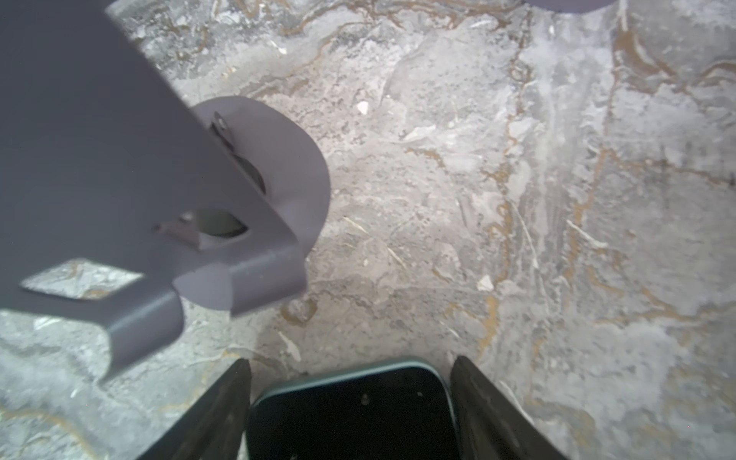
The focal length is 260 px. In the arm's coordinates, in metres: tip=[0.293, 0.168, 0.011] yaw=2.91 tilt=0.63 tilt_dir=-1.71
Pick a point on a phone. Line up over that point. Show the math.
Phone: pixel (377, 411)
Spot straight below the gripper: (346, 372)
Error right in the image ≈ 0.011 m
Error up in the image ≈ -0.011 m
Image right, in the arm's axes = (cos(yaw), sin(yaw)) = (cos(2.91), sin(2.91)) = (-0.973, 0.230)
Image up, in the arm's axes = (-sin(yaw), cos(yaw)) = (-0.230, -0.973)
Move = error right × image right + error up × image up = 0.011 × (-0.973, 0.230) + (-0.011) × (-0.230, -0.973) = (-0.008, 0.013) m
New position = tip + move = (0.293, 0.168) + (-0.008, 0.013) = (0.285, 0.181) m
Distance to move = √((-0.008)² + 0.013²) = 0.015 m
Lined up already (within 0.02 m)? 0.015 < 0.02, so yes
